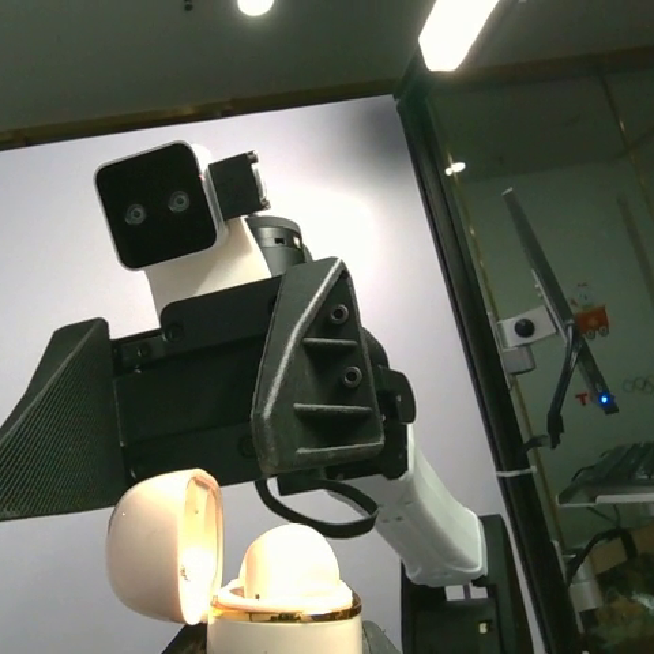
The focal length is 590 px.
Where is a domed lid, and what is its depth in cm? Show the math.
Position in the image: (164, 537)
Edges: (164, 474), (164, 619)
Span in the image = 619 - 474 = 145 px
True span ~ 2.5 cm
Depth = focal length * true span / span in the image = 590 * 2.5 / 145 = 10.2 cm
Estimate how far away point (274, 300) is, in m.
0.21
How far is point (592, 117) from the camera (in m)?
2.93
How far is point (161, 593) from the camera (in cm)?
10.3
